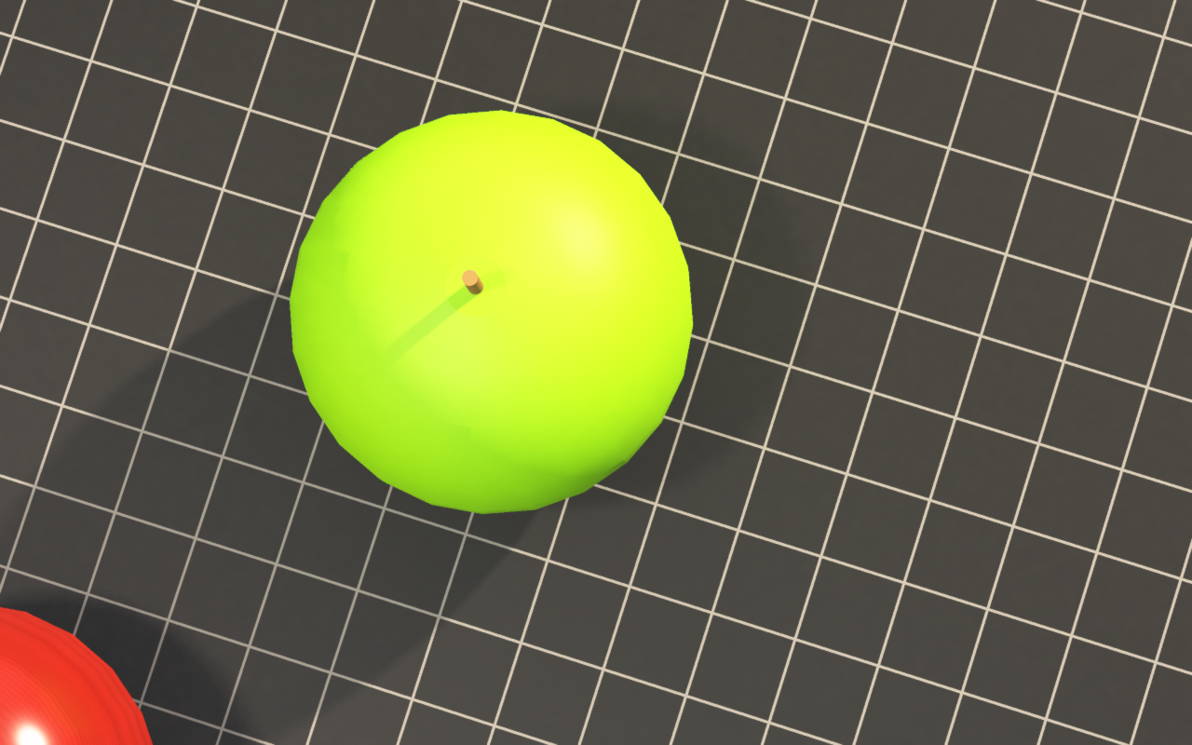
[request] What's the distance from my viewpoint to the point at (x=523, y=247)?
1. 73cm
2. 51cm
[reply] 2
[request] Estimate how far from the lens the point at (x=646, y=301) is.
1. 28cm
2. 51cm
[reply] 2
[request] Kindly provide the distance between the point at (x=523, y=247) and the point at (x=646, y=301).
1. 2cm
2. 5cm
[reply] 1
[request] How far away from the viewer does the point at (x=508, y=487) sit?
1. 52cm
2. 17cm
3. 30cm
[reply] 1
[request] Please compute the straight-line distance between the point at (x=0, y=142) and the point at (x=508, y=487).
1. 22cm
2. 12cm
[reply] 2
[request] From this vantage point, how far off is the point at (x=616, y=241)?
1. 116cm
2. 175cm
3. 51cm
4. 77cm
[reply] 3
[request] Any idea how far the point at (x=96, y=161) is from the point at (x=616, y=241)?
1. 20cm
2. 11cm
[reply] 2
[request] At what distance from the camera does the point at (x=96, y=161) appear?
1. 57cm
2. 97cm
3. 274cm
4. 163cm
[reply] 1
